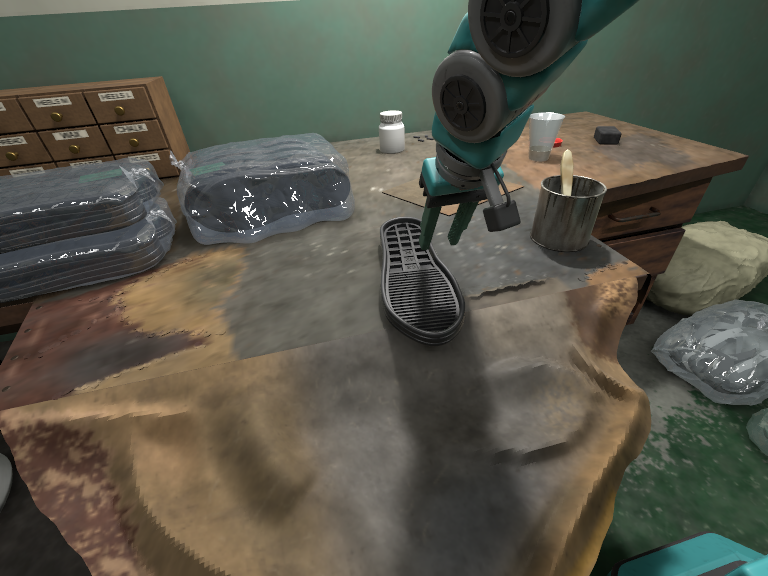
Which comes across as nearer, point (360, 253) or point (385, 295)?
point (385, 295)

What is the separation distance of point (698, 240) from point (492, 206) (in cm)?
135.6

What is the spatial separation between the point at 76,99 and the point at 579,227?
1074mm

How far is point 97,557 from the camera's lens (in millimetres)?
334

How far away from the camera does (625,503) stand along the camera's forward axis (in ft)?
2.55

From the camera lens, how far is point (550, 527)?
0.31 meters

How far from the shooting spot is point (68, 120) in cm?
82.3

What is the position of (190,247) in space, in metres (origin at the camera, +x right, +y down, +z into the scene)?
(-0.346, -0.072, 0.639)

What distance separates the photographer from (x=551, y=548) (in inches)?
11.59

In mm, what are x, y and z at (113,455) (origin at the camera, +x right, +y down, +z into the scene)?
(-287, 177, 379)

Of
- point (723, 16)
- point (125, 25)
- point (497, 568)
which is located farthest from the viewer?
point (723, 16)

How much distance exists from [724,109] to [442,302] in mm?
1852

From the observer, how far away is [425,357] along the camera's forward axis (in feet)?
1.43

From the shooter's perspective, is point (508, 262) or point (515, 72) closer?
point (515, 72)

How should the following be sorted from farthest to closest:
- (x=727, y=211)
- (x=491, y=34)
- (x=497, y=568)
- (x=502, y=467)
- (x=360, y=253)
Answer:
(x=727, y=211) > (x=360, y=253) > (x=502, y=467) > (x=497, y=568) > (x=491, y=34)

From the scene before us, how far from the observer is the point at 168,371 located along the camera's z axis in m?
0.41

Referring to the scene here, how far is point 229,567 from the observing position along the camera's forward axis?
28.2 centimetres

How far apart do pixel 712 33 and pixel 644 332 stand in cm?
111.6

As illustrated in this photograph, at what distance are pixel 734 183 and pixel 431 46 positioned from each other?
1.71 metres

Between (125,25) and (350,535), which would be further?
(125,25)

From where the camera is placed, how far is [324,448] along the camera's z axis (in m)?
0.38

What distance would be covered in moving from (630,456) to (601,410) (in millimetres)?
49

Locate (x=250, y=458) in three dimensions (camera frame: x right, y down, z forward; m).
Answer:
(-0.127, 0.162, 0.340)
